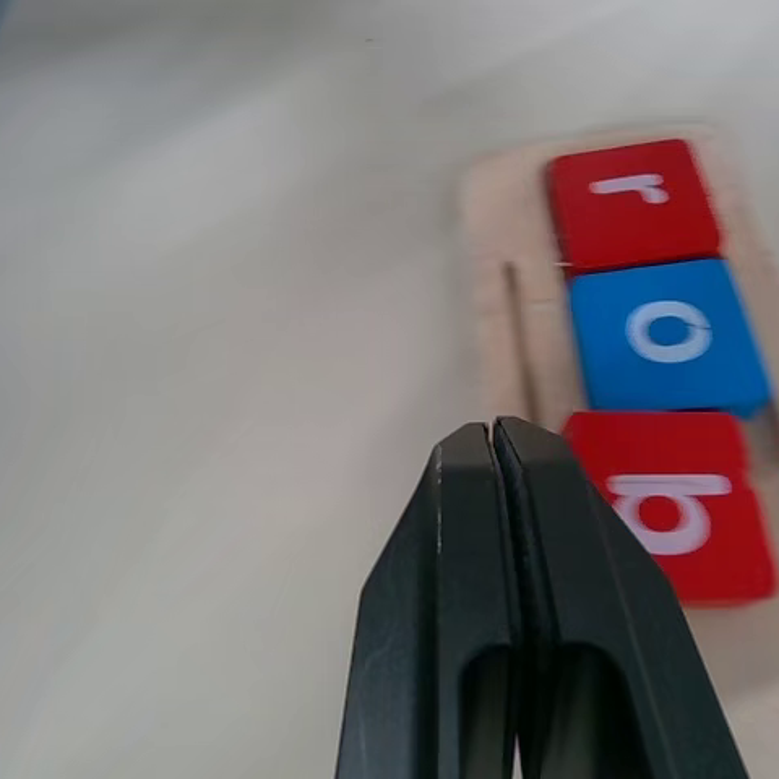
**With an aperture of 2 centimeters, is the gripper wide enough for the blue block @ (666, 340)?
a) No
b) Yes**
a)

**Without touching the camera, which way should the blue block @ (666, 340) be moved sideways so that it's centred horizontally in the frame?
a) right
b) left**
b)

